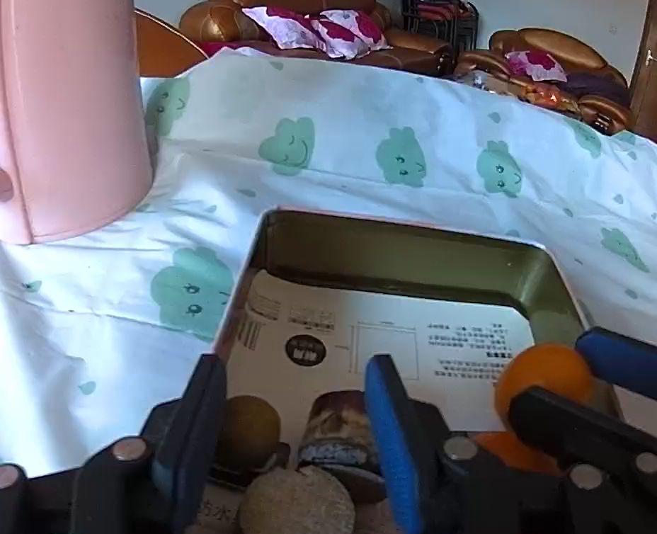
the orange at pixel 541,377 z distance from camera: 12.5cm
the spot at pixel 33,101 z distance from camera: 19.0cm
the pink-walled metal tin at pixel 405,241 z distance from camera: 21.6cm
the brown kiwi at pixel 246,433 z distance from camera: 13.6cm
the pink kettle at pixel 37,71 z distance from camera: 18.2cm
the spot at pixel 575,532 z distance from camera: 5.3cm
the spot at pixel 260,204 observed depth: 27.5cm
